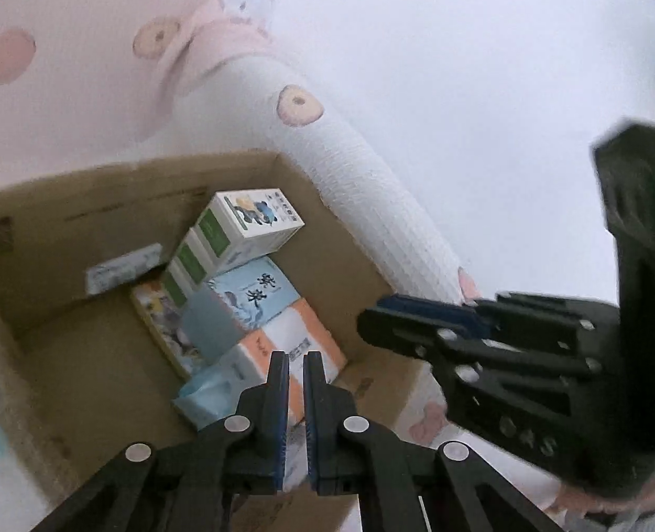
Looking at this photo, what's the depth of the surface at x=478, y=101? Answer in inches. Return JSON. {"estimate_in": 14.5}
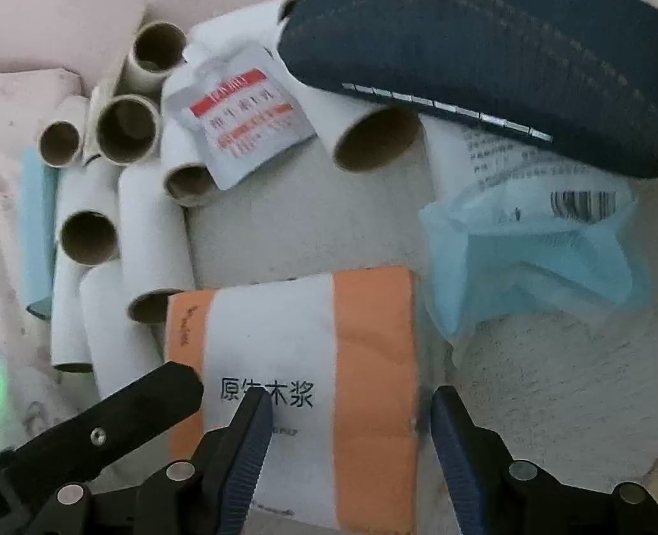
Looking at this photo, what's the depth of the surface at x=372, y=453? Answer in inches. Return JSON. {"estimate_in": 4.4}
